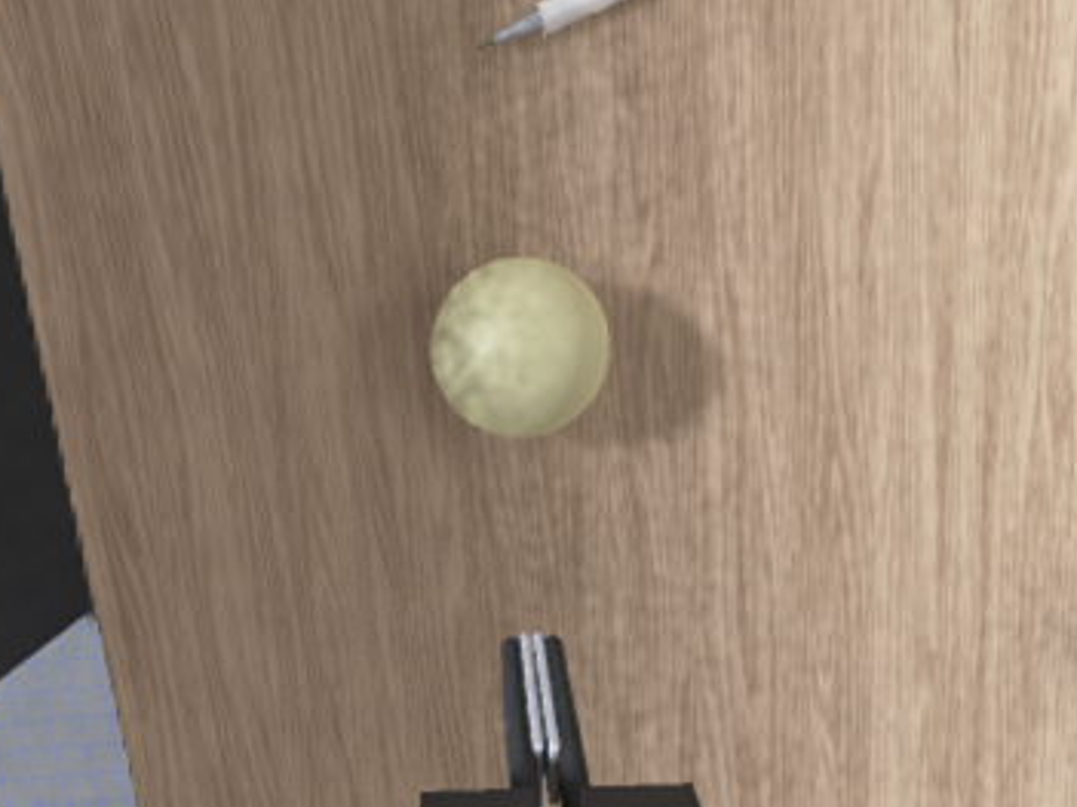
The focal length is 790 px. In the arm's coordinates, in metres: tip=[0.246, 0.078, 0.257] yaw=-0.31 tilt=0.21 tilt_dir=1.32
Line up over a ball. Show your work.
Ball: pixel (520, 348)
Spot straight below the gripper: (501, 470)
Offset right in the image ≈ 0.004 m
Offset up in the image ≈ 0.046 m
Image right, in the arm's axes = (cos(yaw), sin(yaw)) = (cos(-0.31), sin(-0.31)) = (0.952, -0.305)
Image up, in the arm's axes = (-sin(yaw), cos(yaw)) = (0.305, 0.952)
Move = offset right × image right + offset up × image up = 0.004 × (0.952, -0.305) + 0.046 × (0.305, 0.952) = (0.018, 0.043) m
Goal = tip + move = (0.246, 0.078) + (0.018, 0.043) = (0.264, 0.121) m
Distance to move = √(0.018² + 0.043²) = 0.047 m
Lined up before the move (within 0.02 m)? 0.047 ≥ 0.02, so no
